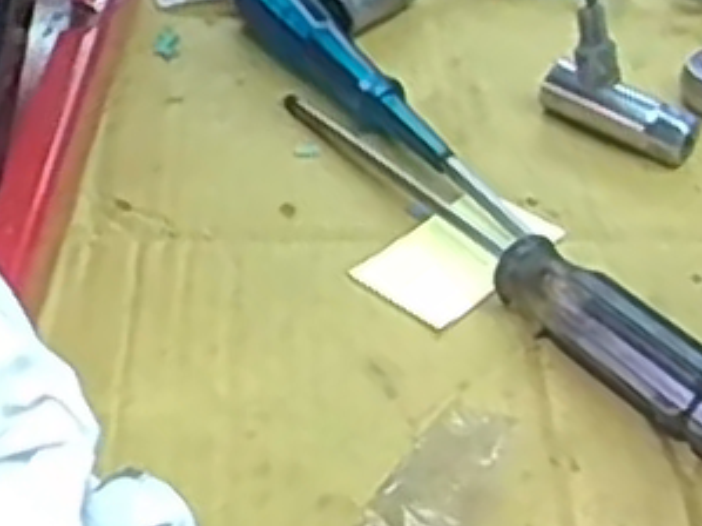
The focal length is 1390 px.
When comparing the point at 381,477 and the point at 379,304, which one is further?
the point at 379,304

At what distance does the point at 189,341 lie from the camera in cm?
47.0

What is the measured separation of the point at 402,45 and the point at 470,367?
19.7 cm

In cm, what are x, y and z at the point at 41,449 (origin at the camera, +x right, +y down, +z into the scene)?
(-8.5, 5.1, 38.0)

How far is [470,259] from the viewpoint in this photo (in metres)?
0.499

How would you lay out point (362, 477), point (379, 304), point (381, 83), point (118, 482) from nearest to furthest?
1. point (118, 482)
2. point (362, 477)
3. point (379, 304)
4. point (381, 83)

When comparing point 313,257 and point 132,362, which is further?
point 313,257

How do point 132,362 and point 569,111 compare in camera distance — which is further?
point 569,111

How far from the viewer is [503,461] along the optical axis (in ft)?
1.414

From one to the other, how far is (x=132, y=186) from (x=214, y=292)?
0.069m

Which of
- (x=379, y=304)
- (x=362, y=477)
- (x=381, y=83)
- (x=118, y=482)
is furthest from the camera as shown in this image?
(x=381, y=83)

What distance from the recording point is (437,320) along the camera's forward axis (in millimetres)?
481

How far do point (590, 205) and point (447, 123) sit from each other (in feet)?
0.254

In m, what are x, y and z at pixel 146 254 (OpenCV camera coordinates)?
(-0.074, -0.003, 0.504)

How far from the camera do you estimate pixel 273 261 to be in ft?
1.656

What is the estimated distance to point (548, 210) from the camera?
0.532 m

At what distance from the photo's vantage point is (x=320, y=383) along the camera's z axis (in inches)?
17.94

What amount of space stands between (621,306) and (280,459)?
0.397 feet

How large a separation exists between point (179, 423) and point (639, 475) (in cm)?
14.4

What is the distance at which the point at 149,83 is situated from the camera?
1.926 ft

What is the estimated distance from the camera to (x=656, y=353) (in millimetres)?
437

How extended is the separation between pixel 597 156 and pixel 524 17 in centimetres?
10.1

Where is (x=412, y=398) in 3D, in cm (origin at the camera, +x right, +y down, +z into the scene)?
(2.0, 4.4, 45.5)
